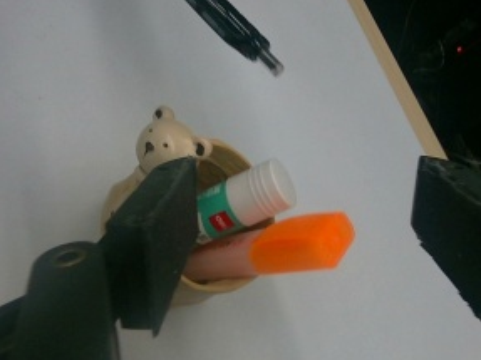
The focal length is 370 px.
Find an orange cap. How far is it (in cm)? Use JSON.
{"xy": [304, 241], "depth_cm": 14.1}
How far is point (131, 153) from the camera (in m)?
0.25
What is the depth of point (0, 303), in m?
0.17
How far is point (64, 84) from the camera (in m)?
0.24
